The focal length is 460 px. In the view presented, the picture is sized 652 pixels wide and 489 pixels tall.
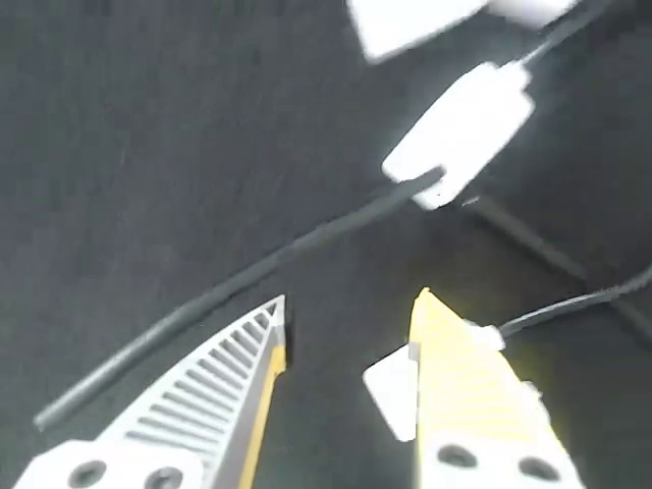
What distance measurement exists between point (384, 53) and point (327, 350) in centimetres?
12.5

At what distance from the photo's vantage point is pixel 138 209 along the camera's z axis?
18.8cm

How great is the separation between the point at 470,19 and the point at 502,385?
15.3 cm

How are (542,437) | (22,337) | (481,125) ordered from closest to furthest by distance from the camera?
(542,437), (481,125), (22,337)

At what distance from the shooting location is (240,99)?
0.609ft

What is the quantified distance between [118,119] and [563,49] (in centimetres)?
18.2

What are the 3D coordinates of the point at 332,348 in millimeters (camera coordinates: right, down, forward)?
(7, 47, 197)

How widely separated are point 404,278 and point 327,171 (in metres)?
0.056

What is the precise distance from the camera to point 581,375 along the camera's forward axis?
20.5cm

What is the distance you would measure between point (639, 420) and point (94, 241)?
0.819 feet

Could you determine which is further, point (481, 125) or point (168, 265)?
point (168, 265)

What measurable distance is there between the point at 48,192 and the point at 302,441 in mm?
147

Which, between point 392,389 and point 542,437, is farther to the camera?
point 392,389

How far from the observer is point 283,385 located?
0.648 feet

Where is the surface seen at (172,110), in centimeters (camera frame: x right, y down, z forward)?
(-5.7, -5.1, 18.5)

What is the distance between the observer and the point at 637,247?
20.1 cm

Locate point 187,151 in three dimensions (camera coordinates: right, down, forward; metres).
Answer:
(-0.051, -0.035, 0.187)

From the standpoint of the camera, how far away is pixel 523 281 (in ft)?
0.655

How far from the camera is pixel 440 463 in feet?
0.237

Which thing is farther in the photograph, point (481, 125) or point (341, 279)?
point (341, 279)

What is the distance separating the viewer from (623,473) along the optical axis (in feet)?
0.687

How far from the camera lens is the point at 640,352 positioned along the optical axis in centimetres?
20.5

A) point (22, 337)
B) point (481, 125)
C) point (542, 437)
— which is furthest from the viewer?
point (22, 337)
